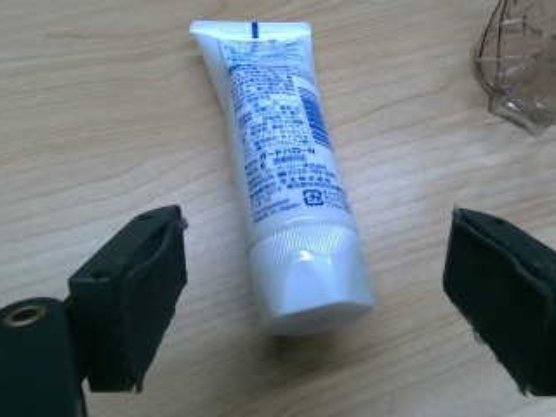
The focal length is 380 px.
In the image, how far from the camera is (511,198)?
167mm

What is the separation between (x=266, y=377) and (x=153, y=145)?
111 millimetres

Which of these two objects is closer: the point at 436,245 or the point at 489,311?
the point at 489,311

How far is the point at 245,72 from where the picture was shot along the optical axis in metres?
0.15

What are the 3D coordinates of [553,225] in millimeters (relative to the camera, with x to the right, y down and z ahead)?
(120, 7, 162)

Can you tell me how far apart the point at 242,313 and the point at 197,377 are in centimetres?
2.7

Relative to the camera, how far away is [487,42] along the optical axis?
0.616ft

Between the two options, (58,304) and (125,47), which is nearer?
(58,304)

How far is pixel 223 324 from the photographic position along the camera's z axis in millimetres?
140

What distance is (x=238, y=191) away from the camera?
0.14 m

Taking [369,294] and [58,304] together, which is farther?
[369,294]

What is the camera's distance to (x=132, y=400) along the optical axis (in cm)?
12.8

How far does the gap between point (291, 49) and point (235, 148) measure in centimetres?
6.3

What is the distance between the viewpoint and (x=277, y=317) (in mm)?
108

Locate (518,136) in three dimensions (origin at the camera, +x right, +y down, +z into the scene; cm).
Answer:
(11.7, -3.5, 18.2)

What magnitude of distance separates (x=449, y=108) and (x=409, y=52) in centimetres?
4.1

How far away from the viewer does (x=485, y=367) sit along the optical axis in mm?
136

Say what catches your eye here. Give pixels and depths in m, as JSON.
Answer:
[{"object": "tube", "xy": [285, 174], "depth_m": 0.124}]
